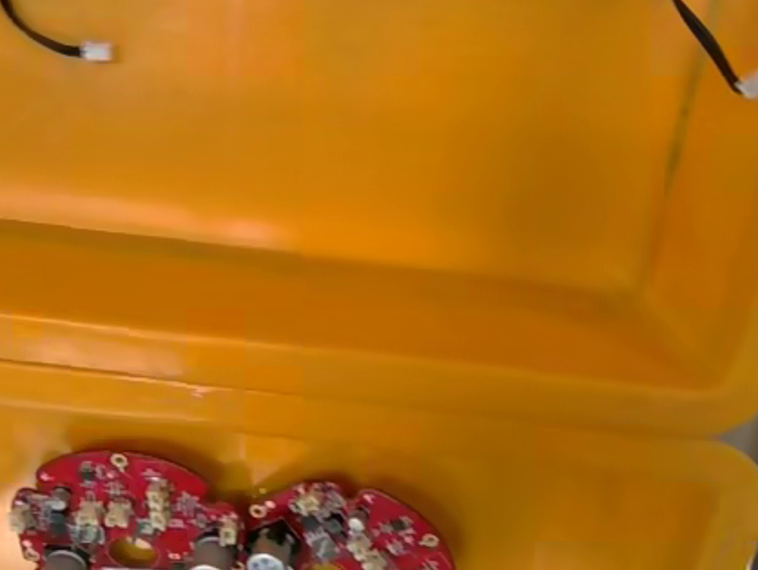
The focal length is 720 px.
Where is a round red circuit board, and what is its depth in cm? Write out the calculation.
Position in the image: (136, 529)
Endpoints: (12, 524), (242, 534)
Size in the image = √((242 − 12)² + (534 − 524)²) = 230 px
Real size ≈ 8.7 cm
Depth = focal length × real size ÷ size in the image = 720 × 8.7 ÷ 230 = 27.2 cm
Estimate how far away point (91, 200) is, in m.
0.246
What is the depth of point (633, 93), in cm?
23.3
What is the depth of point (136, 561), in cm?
28.6
